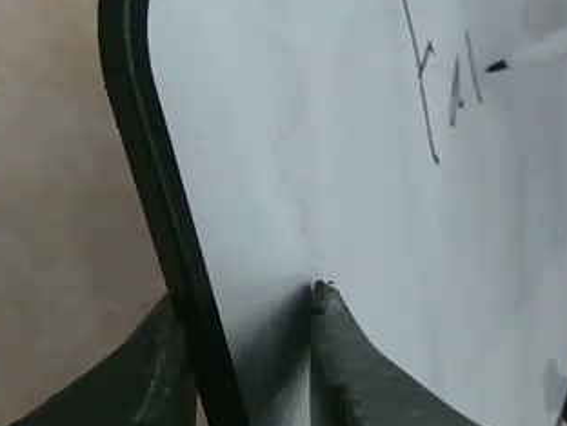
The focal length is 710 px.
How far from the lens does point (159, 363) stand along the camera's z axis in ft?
0.334

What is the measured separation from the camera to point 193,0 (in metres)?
0.115

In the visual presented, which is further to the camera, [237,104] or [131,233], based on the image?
[131,233]

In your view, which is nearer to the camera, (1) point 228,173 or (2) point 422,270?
(1) point 228,173

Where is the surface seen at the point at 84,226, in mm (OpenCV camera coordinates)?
(-85, 6, 300)

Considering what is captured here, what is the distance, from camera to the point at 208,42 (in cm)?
11.9

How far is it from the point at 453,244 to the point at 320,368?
0.120m

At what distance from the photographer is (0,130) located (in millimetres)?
297

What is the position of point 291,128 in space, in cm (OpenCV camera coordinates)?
(0.1, -1.7, 14.1)

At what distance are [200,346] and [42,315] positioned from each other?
172mm

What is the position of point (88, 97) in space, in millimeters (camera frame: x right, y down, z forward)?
(-93, -55, 333)

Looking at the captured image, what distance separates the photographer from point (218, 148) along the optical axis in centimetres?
12.1

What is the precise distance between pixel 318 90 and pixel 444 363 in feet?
0.350

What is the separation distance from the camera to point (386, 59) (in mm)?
180

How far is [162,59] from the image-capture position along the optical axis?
109 mm

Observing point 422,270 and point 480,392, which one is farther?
point 480,392

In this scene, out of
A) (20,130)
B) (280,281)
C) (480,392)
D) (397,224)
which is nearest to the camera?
(280,281)

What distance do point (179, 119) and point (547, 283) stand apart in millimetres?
252

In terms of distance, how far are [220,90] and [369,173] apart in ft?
0.200

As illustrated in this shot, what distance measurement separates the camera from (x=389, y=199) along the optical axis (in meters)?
0.182

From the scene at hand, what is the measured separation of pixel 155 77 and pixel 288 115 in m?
0.039

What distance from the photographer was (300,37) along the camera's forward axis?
0.145 meters

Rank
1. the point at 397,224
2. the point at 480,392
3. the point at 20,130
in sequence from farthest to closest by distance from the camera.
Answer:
the point at 20,130 > the point at 480,392 > the point at 397,224
